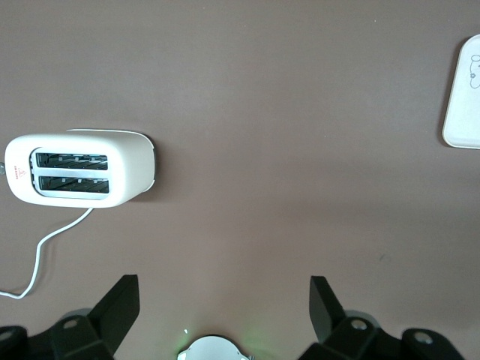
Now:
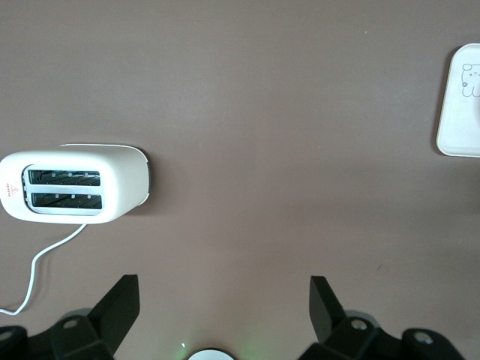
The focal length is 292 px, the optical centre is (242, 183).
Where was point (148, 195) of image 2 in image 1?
[154, 181]
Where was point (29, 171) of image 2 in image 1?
[37, 154]
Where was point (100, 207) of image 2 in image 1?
[106, 191]
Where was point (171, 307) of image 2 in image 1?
[174, 294]
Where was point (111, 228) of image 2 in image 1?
[117, 213]
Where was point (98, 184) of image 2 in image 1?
[105, 168]
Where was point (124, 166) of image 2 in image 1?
[130, 151]
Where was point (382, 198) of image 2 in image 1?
[387, 188]
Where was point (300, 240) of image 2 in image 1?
[304, 229]
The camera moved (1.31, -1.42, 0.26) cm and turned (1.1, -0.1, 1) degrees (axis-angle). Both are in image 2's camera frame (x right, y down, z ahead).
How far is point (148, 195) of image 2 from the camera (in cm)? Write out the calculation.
Same point in image 1: (154, 181)
Lens distortion: small
Corrected for the turn = (154, 181) rotated by (-1.1, 0.1, -1) degrees = (155, 188)
Parallax in x = 155 - 148 = 7 px, too small to triangulate
Depth: about 66.4 cm
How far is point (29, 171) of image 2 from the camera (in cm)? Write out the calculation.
Same point in image 1: (37, 154)
Lens distortion: small
Corrected for the turn = (37, 154) rotated by (-1.1, 0.1, -1) degrees = (38, 163)
Parallax in x = 38 - 29 = 9 px, too small to triangulate
Depth: about 51.0 cm
